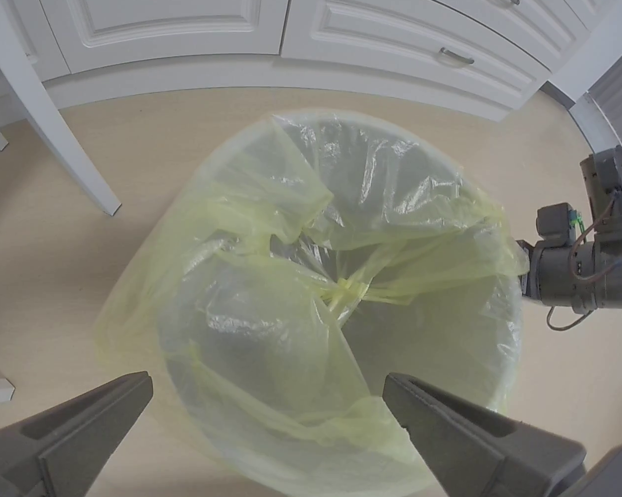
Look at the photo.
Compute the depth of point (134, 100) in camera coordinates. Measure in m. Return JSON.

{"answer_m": 0.403}

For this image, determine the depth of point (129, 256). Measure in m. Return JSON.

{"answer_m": 0.307}

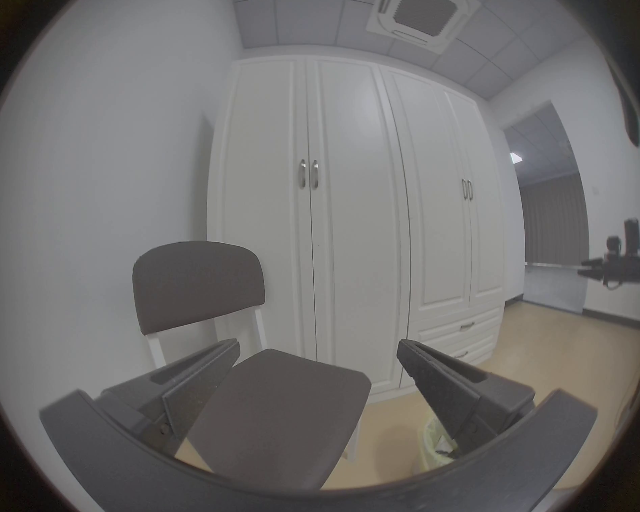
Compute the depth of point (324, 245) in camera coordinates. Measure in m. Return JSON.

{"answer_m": 0.632}

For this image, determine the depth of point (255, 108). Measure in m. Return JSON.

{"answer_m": 0.583}

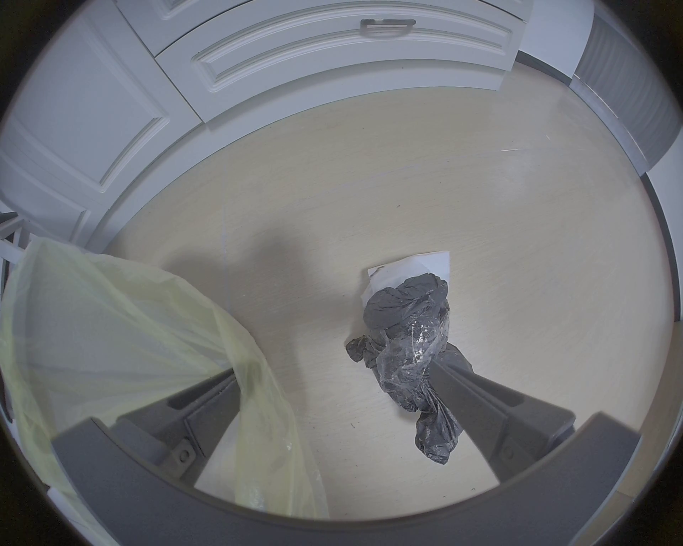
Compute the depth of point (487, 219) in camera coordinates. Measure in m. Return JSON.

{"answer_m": 0.217}

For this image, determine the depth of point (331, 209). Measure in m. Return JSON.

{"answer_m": 0.252}

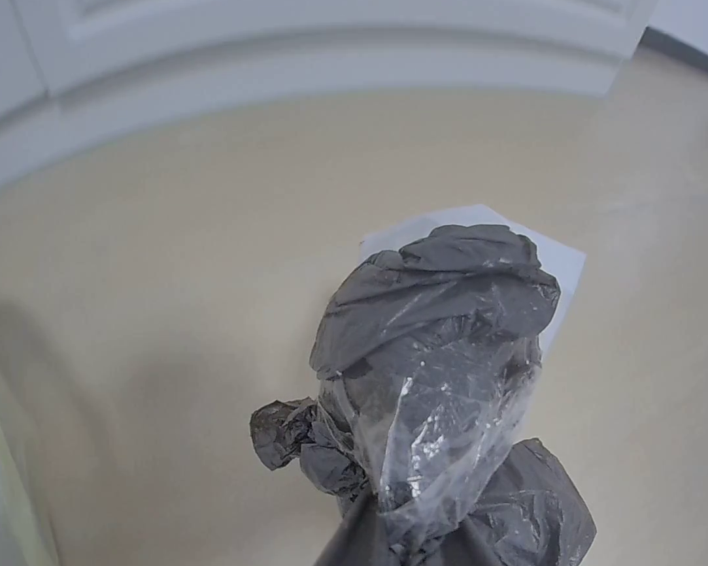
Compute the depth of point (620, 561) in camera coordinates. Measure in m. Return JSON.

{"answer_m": 0.117}

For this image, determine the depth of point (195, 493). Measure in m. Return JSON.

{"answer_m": 0.158}

